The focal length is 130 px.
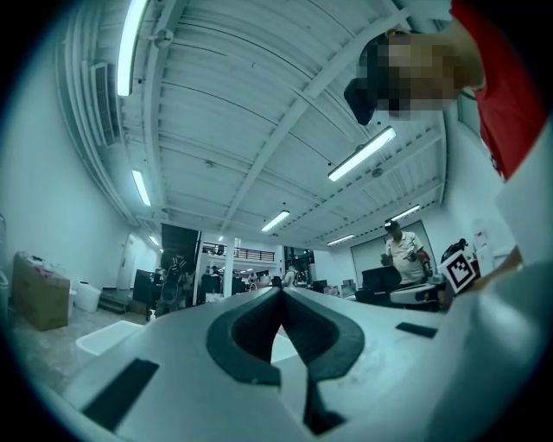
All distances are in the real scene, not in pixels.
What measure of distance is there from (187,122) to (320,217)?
3.69 meters

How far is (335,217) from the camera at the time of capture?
3754 mm

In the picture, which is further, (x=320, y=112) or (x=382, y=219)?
(x=382, y=219)

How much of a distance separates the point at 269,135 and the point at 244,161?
23.93 inches

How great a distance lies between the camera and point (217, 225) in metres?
4.03

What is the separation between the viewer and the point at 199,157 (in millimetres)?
1840

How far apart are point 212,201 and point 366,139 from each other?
3.33 m

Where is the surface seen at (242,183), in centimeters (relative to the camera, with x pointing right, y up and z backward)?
(-68.7, 76.8, -247.5)

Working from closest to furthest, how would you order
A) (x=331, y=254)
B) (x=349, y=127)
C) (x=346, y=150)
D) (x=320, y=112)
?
(x=320, y=112) < (x=349, y=127) < (x=346, y=150) < (x=331, y=254)

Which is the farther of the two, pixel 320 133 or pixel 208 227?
pixel 208 227

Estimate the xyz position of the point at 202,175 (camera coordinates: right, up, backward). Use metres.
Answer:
(-1.409, 0.882, -2.196)

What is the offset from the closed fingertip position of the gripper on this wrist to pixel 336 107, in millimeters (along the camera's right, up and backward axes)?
(734, 1490, -1118)

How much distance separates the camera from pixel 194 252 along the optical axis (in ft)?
13.62

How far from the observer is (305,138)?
166.7cm

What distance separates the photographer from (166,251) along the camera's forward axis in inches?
141.93

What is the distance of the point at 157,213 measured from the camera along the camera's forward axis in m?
3.05

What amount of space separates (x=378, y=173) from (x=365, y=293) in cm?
187.0

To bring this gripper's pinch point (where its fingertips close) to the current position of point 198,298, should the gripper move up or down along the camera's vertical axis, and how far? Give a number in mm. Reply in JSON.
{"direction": "down", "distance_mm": 2088}

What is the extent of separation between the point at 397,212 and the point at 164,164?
620.5cm

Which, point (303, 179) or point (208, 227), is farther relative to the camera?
point (208, 227)

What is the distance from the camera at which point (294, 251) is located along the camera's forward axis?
629.5cm

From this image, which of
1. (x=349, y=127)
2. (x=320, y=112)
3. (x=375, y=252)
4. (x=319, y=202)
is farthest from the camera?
(x=375, y=252)

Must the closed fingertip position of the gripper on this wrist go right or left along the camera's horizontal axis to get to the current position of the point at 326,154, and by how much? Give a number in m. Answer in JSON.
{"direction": "right", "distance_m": 0.787}

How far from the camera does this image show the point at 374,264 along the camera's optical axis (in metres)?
4.70

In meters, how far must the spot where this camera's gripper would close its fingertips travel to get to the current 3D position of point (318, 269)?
6.90

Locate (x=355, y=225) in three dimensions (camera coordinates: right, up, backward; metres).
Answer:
(2.733, -0.129, -4.139)

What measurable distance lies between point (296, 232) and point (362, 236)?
3175mm
